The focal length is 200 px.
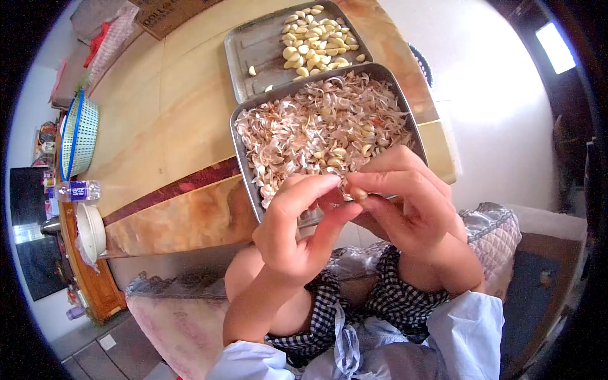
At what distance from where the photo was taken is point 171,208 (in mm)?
332

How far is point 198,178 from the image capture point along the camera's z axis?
317 millimetres

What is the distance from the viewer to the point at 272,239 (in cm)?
10.5

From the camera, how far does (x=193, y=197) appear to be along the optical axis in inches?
12.69

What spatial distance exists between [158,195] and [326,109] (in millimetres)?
377

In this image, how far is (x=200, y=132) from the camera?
1.048 ft

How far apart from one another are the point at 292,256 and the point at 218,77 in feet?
1.169

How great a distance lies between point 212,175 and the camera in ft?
1.031

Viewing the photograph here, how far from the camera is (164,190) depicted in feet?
1.082

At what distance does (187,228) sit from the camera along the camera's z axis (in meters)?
0.336

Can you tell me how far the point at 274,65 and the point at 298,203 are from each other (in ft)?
0.980

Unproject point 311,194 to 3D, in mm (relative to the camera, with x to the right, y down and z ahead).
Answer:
(4, 4, 104)

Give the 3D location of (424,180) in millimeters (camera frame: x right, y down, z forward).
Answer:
(74, -5, 103)

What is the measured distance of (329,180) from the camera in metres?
0.110

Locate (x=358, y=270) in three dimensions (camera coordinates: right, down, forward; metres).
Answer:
(0.148, 0.224, 0.478)
